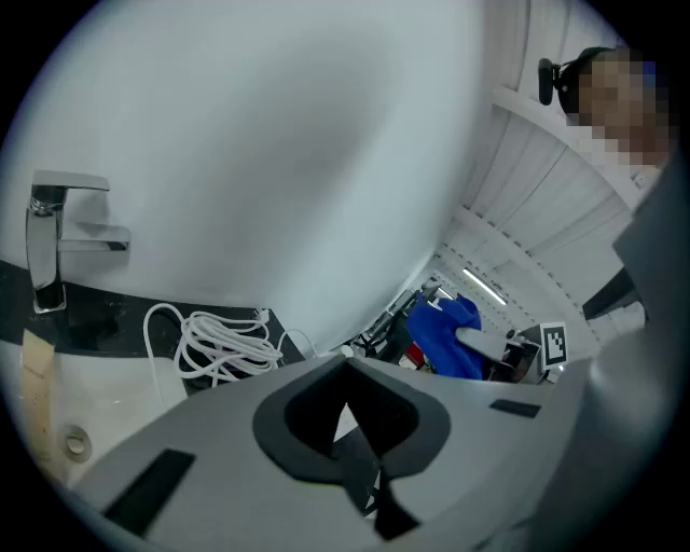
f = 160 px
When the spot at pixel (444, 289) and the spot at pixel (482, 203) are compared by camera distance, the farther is the spot at pixel (444, 289).
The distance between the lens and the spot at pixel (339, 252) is 82.4 cm.
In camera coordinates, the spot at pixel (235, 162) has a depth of 26.8 cm.
